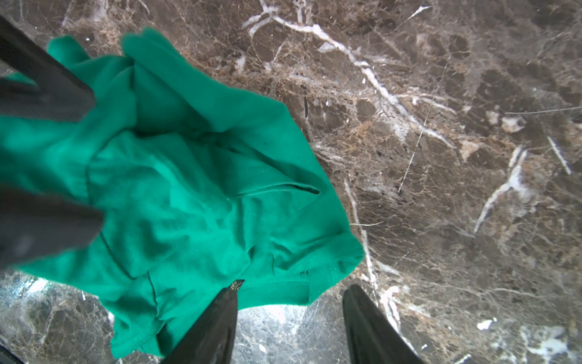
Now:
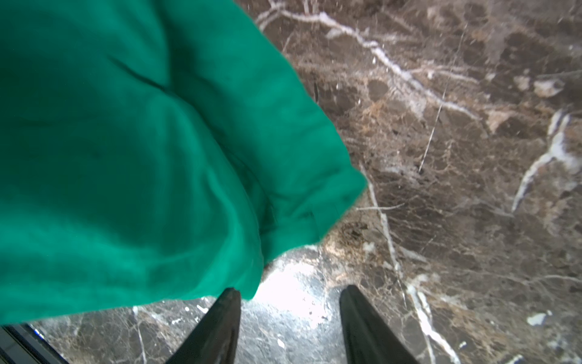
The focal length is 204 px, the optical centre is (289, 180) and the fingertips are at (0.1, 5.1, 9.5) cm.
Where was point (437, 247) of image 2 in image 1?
[409, 262]
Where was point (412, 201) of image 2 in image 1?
[390, 220]
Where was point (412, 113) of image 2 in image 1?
[395, 137]
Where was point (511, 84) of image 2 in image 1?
[483, 118]
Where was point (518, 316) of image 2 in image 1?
[471, 322]
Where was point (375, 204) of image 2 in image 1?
[356, 221]
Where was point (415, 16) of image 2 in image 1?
[404, 41]
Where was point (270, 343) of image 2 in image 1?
[252, 348]
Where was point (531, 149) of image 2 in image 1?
[494, 178]
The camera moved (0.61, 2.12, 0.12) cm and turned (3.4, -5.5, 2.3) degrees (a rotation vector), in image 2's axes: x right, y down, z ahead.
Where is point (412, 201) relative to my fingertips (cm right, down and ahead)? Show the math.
Same point in image 1: (390, 220)
Lens distortion: small, but non-square pixels can throw off triangulation
Depth ≈ 15.5 cm
Right of the camera = (x − centre x) × depth / focal length = (412 − 289) × 15.5 / 204 = 9.3 cm
Down from the camera = (y − centre y) × depth / focal length = (201 − 180) × 15.5 / 204 = 1.6 cm
From the fingertips = (right, down, depth) − fingertips = (9.3, 1.6, 15.5) − (0.1, 5.1, 9.5) = (9.2, -3.5, 6.0) cm
Would closing now pinch that exact spot? no
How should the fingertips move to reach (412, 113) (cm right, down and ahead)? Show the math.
Same point in image 1: (395, 137)
Lens distortion: small, but non-square pixels can throw off triangulation
Depth ≈ 15.8 cm
Right of the camera ≈ 9.5 cm
Down from the camera ≈ -4.8 cm
From the fingertips = (right, down, depth) − fingertips = (9.5, -4.8, 15.8) − (0.1, 5.1, 9.5) = (9.4, -9.9, 6.3) cm
Would closing now pinch that exact spot? no
